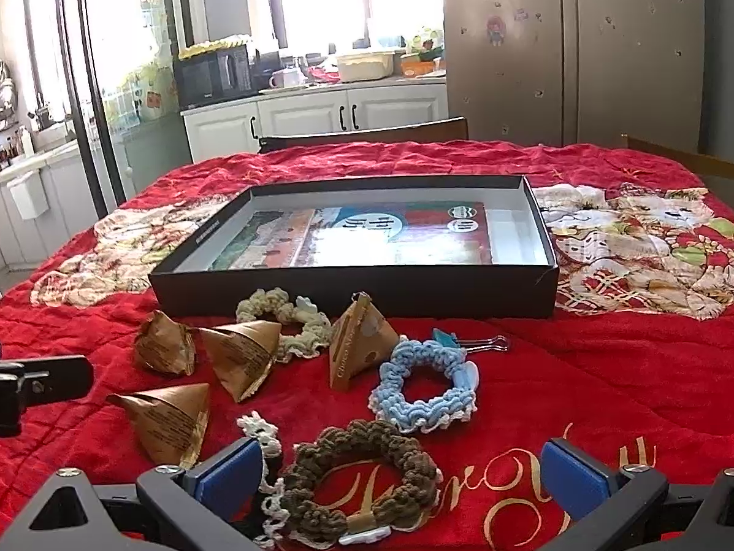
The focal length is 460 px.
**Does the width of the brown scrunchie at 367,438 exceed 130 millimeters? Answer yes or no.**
no

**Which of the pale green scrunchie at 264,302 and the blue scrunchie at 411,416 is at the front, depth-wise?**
the blue scrunchie

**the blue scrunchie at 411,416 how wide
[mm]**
approx. 54 millimeters

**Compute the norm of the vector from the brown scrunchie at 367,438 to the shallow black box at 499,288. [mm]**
approx. 144 millimeters

